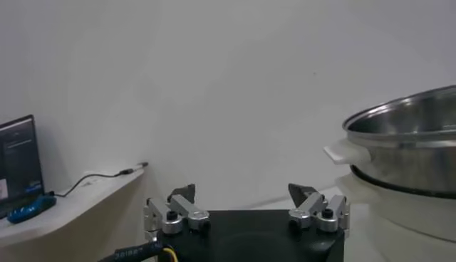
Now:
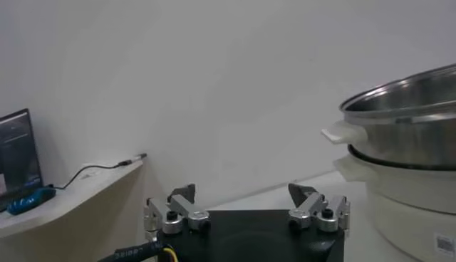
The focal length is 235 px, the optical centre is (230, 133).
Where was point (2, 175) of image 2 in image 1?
[4, 180]
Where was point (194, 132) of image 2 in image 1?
[196, 142]
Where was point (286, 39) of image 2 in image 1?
[290, 52]
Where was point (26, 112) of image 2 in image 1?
[31, 118]
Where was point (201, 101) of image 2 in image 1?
[204, 111]
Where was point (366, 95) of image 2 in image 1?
[369, 112]
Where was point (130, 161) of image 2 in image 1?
[131, 170]
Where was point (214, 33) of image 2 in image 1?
[219, 45]
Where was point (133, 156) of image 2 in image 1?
[134, 165]
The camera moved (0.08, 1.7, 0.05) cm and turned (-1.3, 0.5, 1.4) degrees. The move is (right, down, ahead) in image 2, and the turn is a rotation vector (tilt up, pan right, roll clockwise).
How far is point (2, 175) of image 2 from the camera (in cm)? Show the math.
Match in image 1: (4, 180)
Lens distortion: small
With the camera's turn undone = (4, 180) rotated by (1.3, -0.5, -1.4) degrees = (2, 180)
Shift in y = 180 − 175 = 5 px, too small to triangulate
Estimated depth ≈ 68.6 cm
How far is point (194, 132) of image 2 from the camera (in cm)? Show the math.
Match in image 1: (196, 142)
Lens distortion: small
With the camera's turn undone = (196, 142) rotated by (1.3, -0.5, -1.4) degrees = (194, 138)
Shift in y = 138 − 132 = 6 px, too small to triangulate
Estimated depth ≈ 69.0 cm
